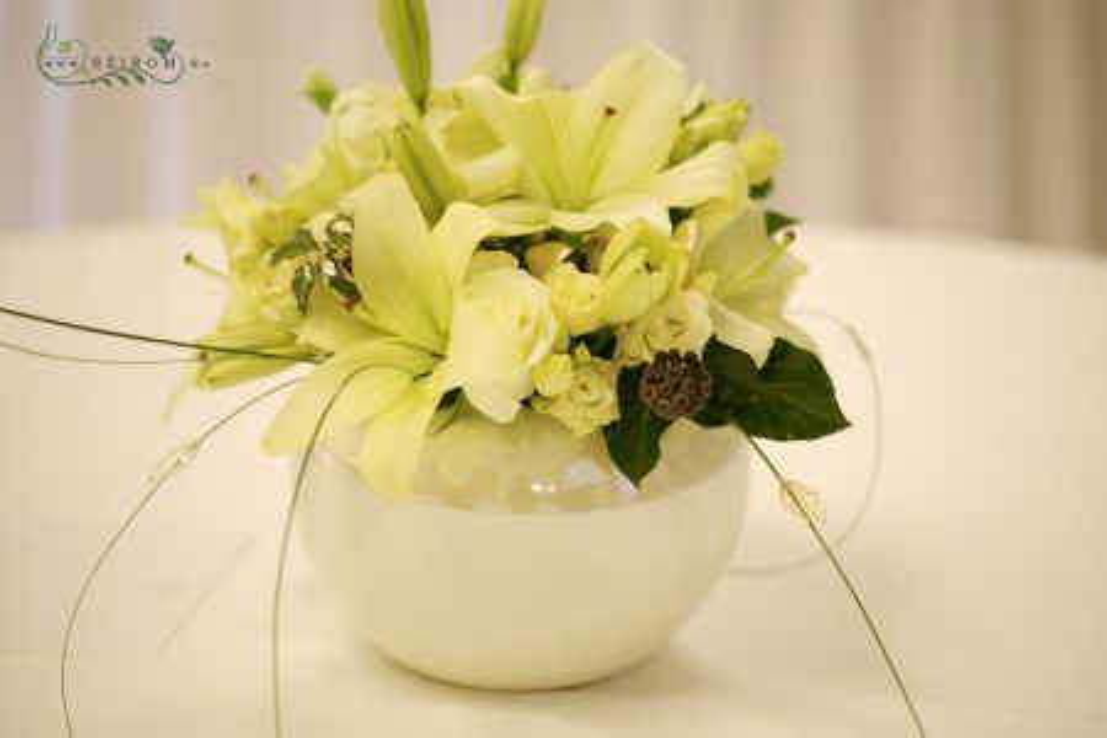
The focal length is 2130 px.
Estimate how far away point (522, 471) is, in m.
0.925
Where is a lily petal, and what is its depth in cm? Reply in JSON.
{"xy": [399, 264], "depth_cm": 91.0}
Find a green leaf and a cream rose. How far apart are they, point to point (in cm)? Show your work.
Green leaf: pixel (773, 394), depth ≈ 94.5 cm
Cream rose: pixel (500, 340), depth ≈ 87.0 cm
Offset in the image plane ≈ 12.1 cm
Depth offset = 94.5 - 87.0 = 7.5 cm
Distance = sqrt(offset in the image plane^2 + depth offset^2) = sqrt(12.1^2 + 7.5^2) = 14.2 cm
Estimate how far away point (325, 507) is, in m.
0.961
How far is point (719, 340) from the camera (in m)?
0.939
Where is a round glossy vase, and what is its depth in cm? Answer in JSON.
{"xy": [525, 547], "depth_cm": 92.2}
